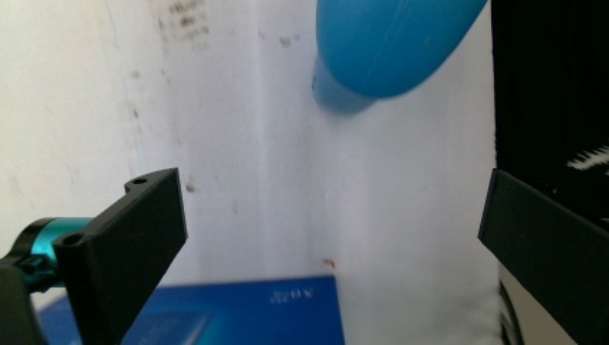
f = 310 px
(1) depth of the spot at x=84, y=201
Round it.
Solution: 27 centimeters
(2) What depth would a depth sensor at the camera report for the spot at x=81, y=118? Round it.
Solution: 26 centimeters
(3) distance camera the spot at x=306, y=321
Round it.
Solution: 21 centimeters
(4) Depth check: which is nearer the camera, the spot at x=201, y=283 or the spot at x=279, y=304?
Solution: the spot at x=279, y=304
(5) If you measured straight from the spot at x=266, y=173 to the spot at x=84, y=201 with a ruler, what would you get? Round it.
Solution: 16 centimeters
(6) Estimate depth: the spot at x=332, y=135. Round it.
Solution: 26 centimeters
